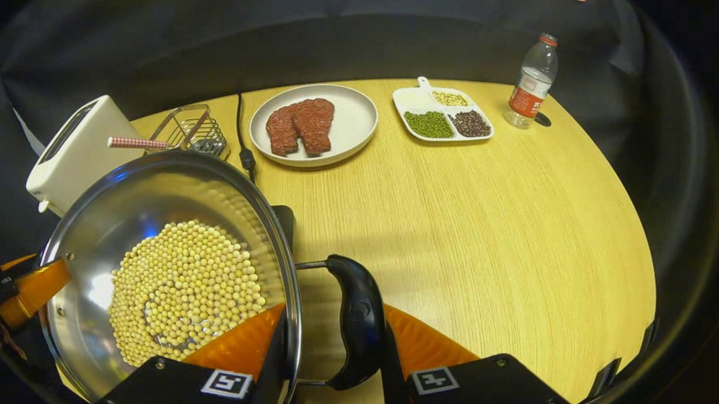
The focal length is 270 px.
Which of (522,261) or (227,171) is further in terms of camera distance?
(522,261)

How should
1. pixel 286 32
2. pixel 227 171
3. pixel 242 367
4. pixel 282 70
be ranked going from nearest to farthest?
pixel 242 367, pixel 227 171, pixel 286 32, pixel 282 70

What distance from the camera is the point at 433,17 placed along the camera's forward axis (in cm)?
33.6

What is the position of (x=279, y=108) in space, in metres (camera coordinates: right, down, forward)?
(-0.126, -0.173, 0.383)

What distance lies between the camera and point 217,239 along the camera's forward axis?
175mm

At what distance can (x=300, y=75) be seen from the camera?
43.5 cm

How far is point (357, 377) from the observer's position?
0.306 feet

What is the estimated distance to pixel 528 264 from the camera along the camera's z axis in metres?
0.253

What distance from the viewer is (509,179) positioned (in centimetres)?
32.6

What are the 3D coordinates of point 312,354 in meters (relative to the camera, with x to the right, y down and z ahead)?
(-0.038, 0.159, 0.200)

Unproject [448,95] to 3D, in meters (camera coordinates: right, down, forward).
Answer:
(0.168, -0.218, 0.423)

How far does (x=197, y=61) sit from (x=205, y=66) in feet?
0.078

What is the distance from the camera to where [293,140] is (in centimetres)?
33.5

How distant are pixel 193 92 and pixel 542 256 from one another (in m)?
0.669

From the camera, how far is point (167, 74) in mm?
350

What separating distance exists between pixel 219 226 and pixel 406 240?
185mm

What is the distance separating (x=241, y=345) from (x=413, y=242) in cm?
21.5

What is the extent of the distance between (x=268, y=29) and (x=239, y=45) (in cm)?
6.4

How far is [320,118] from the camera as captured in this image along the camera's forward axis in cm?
36.1

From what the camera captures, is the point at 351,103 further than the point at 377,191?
Yes

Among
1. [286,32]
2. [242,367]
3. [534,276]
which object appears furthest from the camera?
[286,32]

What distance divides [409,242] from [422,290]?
0.060 meters

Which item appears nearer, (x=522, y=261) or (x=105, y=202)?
(x=105, y=202)
